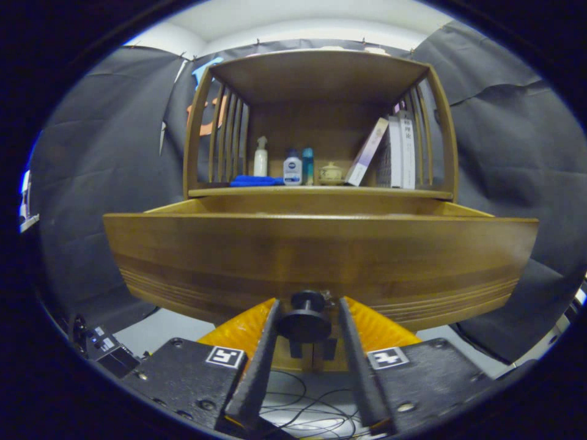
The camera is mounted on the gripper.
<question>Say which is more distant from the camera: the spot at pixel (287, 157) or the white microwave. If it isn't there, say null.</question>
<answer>null</answer>
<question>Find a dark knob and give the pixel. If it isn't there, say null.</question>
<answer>(304, 318)</answer>
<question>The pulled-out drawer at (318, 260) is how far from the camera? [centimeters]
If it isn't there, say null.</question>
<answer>16 cm</answer>
